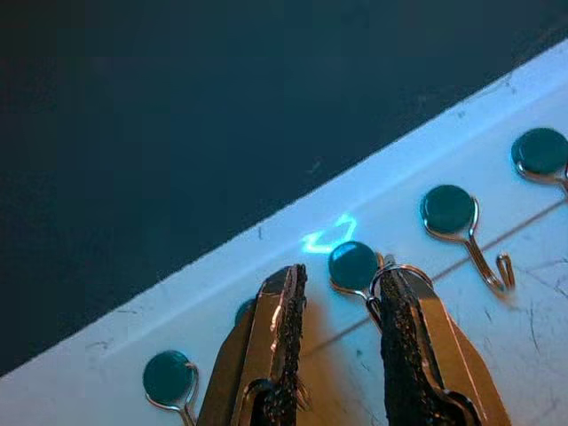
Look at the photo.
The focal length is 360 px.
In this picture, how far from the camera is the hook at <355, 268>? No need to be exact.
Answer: 14 cm
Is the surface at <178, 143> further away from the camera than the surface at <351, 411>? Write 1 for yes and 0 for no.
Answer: 1
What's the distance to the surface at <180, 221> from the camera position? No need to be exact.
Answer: 16 cm
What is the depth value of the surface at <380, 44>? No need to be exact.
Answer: 17 cm
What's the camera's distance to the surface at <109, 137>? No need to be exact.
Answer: 18 cm
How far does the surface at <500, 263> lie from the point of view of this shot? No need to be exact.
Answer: 14 cm
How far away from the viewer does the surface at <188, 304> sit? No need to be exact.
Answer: 15 cm
